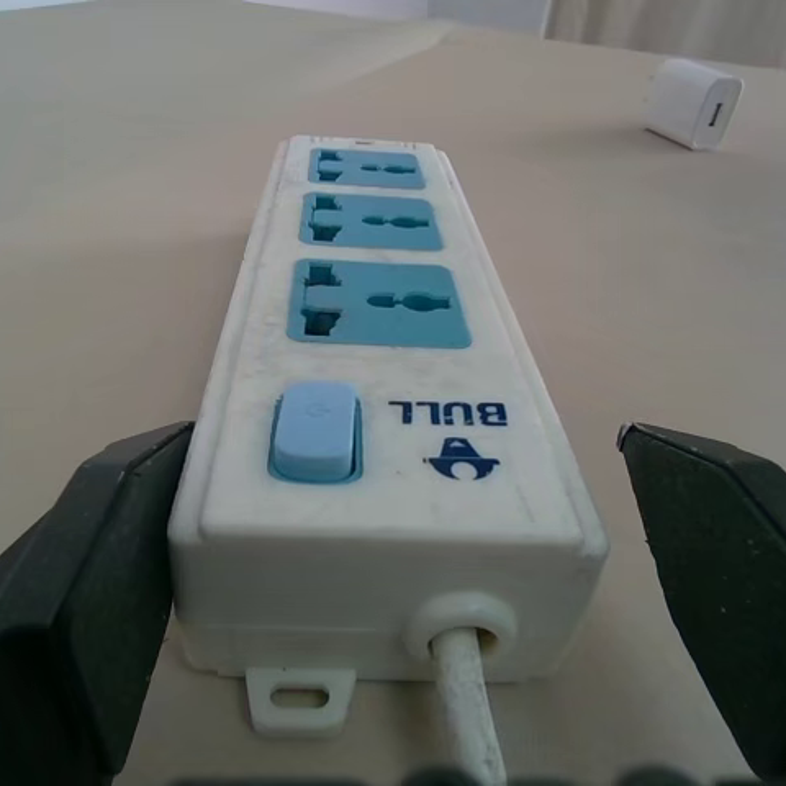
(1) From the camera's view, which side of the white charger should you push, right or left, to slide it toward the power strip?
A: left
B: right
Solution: B
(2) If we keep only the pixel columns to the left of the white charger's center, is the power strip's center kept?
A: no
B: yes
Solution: B
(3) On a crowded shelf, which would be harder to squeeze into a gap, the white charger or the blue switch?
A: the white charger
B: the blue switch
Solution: A
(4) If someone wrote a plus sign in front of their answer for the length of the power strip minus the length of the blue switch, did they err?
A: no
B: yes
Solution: A
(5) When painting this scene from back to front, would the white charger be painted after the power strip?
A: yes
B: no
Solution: B
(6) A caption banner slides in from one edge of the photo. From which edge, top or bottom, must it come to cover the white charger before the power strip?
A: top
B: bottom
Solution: A
